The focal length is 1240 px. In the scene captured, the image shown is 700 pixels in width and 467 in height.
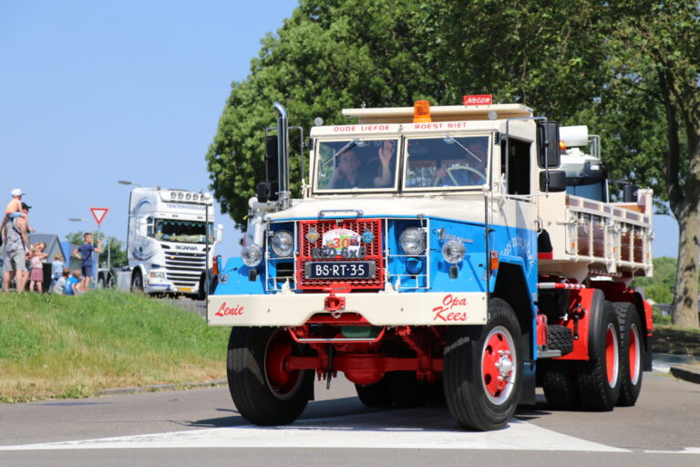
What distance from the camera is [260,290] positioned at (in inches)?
454

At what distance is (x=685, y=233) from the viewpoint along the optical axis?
108ft

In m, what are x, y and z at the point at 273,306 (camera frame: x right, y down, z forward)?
(-0.68, 0.65, 11.10)

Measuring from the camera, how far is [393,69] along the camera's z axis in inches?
1831

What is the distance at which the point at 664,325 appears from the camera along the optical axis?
34.2m

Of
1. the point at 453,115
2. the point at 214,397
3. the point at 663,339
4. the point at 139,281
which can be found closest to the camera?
the point at 453,115

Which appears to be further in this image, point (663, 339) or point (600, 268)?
point (663, 339)

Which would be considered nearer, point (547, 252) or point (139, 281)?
point (547, 252)

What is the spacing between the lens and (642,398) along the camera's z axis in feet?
53.6

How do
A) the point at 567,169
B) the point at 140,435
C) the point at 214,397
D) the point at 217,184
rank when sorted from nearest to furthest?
the point at 140,435 → the point at 214,397 → the point at 567,169 → the point at 217,184

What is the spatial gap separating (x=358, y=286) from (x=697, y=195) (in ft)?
76.6

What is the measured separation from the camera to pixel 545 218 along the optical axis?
44.7 feet

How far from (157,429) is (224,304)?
1511 mm

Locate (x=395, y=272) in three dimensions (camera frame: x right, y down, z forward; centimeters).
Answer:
(40, 35, 1112)

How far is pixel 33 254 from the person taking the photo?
27031mm

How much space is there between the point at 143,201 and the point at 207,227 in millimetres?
29546

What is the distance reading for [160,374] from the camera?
19266mm

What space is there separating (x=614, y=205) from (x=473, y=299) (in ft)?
21.6

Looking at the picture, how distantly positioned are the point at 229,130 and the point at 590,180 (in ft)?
109

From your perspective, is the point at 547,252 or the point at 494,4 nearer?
the point at 547,252

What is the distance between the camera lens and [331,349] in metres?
11.6

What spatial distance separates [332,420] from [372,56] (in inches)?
1422

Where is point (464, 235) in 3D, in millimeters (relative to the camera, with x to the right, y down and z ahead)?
(1053, 21, 11414)
